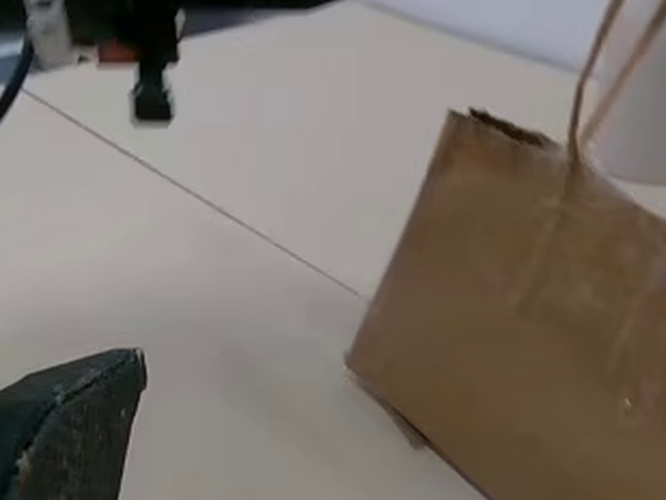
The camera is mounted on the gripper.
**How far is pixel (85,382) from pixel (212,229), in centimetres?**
43.2 centimetres.

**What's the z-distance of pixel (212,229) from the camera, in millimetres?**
514 millimetres.

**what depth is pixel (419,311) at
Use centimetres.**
35.7 centimetres.

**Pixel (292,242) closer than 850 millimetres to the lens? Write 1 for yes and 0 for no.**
1

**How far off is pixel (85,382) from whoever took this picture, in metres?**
0.085 metres.

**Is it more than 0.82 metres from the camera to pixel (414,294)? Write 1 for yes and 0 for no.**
0

